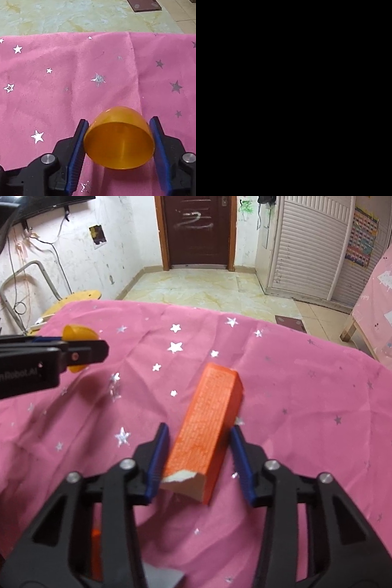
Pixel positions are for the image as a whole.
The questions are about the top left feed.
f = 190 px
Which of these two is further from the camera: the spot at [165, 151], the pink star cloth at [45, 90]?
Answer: The pink star cloth at [45, 90]
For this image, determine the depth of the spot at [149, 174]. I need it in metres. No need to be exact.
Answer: 0.13 metres
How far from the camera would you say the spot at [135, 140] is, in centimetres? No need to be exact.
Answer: 10 centimetres
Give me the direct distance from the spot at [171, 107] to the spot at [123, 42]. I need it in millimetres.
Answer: 84 millimetres
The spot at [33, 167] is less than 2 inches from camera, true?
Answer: No
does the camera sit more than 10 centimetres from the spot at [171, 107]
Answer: Yes
